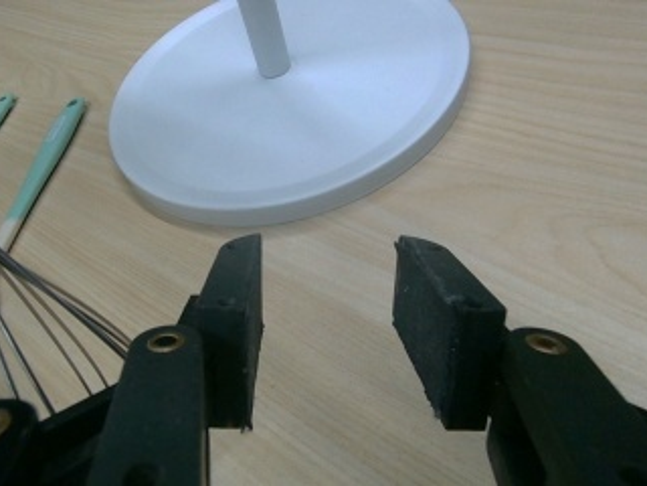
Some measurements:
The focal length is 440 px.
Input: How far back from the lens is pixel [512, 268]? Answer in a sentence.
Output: The distance between the camera and pixel [512, 268] comes out to 17.0 cm.
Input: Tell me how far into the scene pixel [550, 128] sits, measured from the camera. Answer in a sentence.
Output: Seen from the camera, pixel [550, 128] lies at a depth of 20.3 cm.
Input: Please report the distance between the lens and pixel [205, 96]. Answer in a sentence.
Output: Pixel [205, 96] is at a depth of 25.1 cm.
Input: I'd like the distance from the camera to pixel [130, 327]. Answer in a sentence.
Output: Pixel [130, 327] appears at a camera distance of 18.5 cm.
